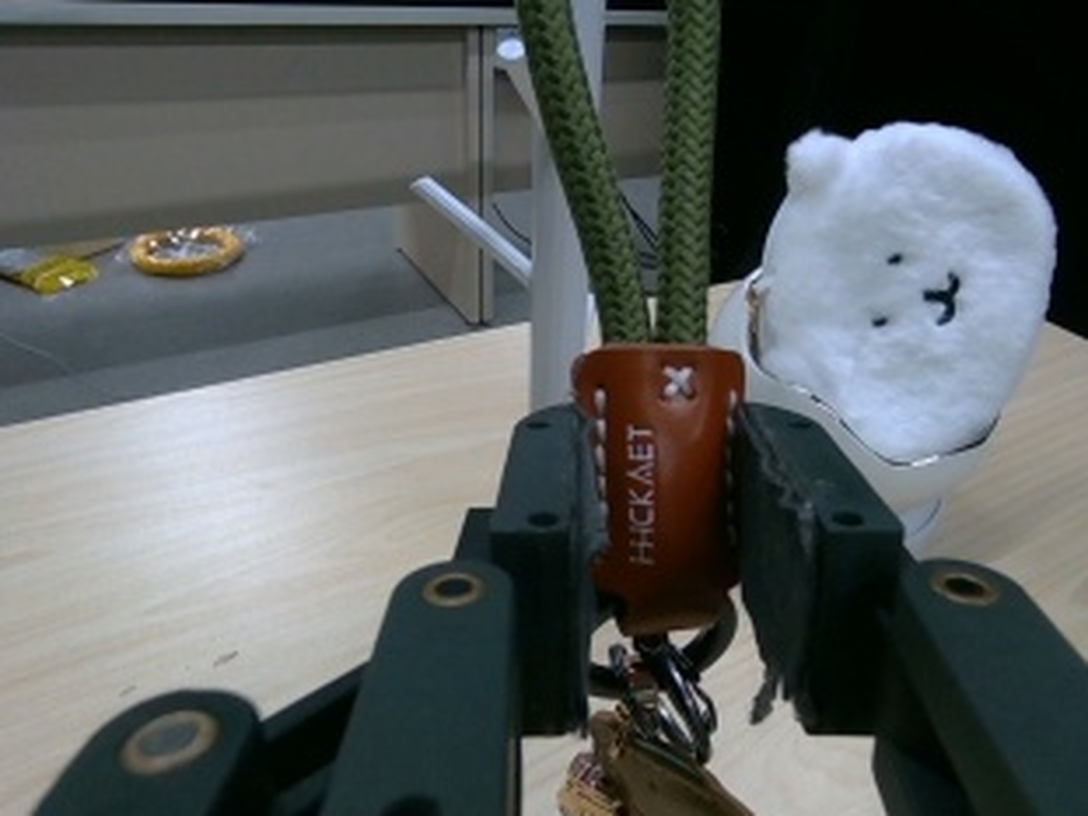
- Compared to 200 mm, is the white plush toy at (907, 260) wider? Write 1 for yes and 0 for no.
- 0
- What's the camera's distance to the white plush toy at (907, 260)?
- 12.6 in.
